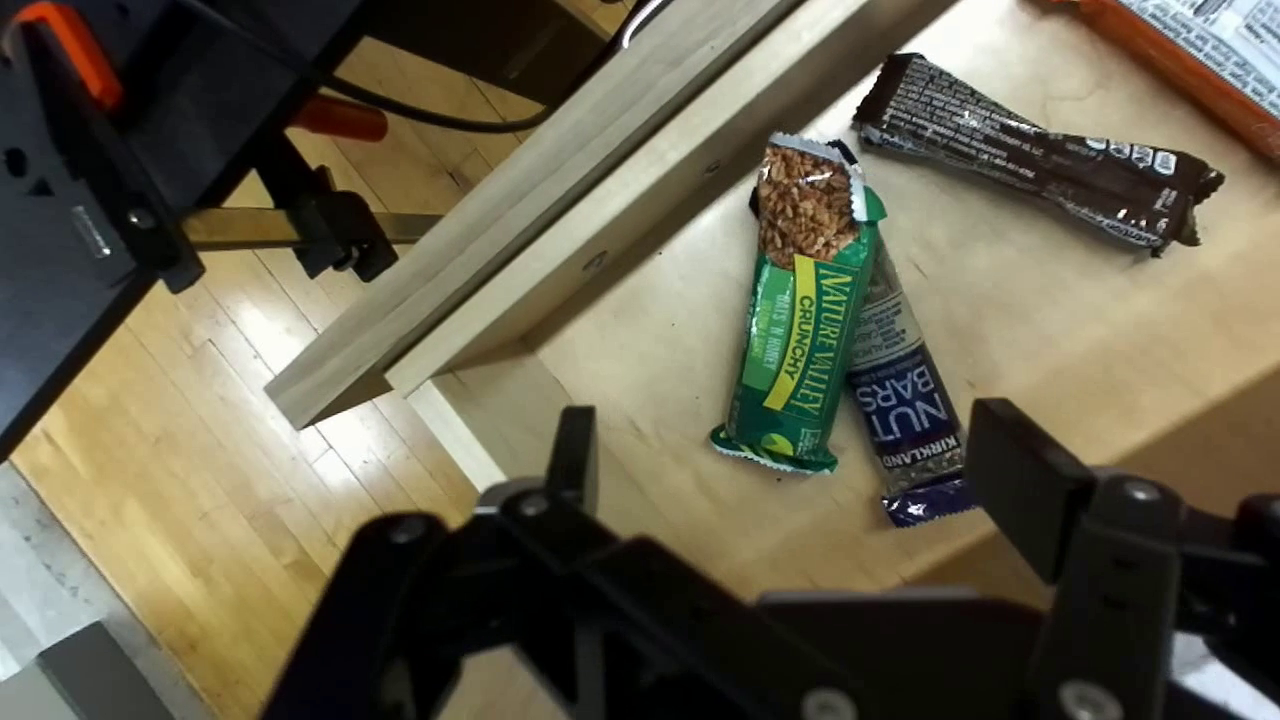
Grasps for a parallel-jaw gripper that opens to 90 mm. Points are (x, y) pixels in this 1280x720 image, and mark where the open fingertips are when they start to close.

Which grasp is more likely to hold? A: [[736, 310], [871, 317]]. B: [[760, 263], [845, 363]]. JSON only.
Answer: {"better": "A", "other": "too_narrow"}

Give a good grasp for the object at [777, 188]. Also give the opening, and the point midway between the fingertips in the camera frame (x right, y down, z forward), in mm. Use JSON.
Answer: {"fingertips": [[712, 284], [894, 339]], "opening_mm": 79, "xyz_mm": [65, -17, 307]}

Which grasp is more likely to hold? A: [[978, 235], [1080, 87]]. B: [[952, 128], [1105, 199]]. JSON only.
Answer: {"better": "A", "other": "too_narrow"}

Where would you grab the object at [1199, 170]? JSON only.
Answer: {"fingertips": [[992, 217], [1051, 104]]}

